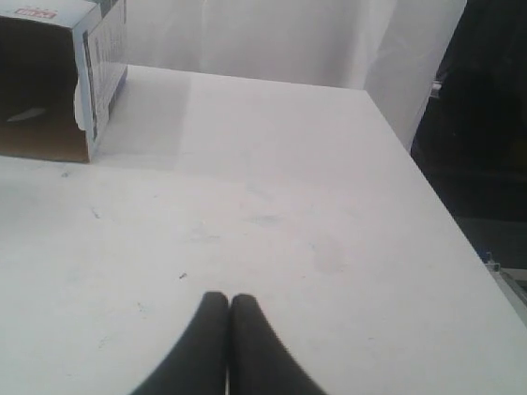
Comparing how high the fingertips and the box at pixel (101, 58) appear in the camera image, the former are lower.
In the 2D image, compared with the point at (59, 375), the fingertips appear higher.
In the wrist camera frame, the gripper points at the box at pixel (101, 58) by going up.
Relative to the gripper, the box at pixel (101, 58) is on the left.
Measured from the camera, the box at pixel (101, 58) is 47.4 cm away.
